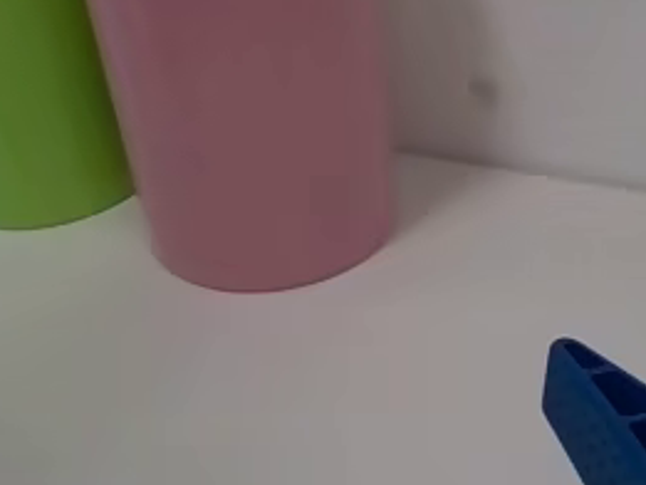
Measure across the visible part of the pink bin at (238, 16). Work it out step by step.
Actual span ≈ 14.6 cm
Edges: (106, 69), (382, 44)
Apparent span = √((382 - 106)² + (69 - 44)²) = 277 px
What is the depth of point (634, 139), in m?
0.543
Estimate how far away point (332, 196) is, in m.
0.511
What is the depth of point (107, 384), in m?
0.480
